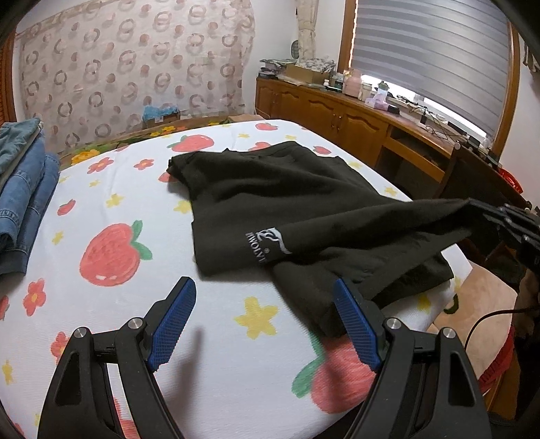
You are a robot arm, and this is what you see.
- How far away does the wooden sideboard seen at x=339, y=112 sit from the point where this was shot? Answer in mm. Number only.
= 1309
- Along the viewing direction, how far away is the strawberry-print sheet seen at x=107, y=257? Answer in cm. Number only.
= 15.5
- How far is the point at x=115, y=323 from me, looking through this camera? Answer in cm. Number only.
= 11.5
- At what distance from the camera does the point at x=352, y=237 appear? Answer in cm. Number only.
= 17.2
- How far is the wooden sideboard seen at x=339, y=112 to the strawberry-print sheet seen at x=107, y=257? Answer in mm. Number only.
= 1535
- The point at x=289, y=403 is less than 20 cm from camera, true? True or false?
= True
